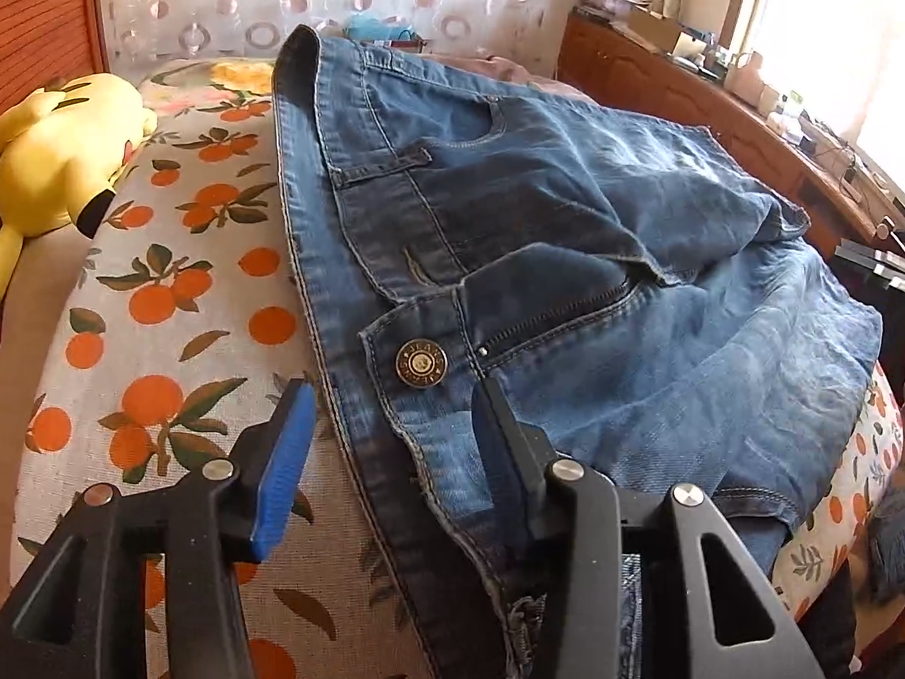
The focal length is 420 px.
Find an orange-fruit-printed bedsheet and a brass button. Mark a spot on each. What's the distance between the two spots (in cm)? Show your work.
Orange-fruit-printed bedsheet: pixel (166, 309), depth ≈ 16.8 cm
Brass button: pixel (421, 363), depth ≈ 15.2 cm
Gap across the image ≈ 11.3 cm
Depth gap = 16.8 − 15.2 = 1.6 cm
Distance = √(gap across the image² + depth gap²) = √(11.3² + 1.6²) = 11.4 cm
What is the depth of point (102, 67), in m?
0.78
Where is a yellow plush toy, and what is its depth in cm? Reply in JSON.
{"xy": [64, 151], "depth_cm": 40.0}
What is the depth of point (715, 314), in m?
0.18
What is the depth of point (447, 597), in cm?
10.3
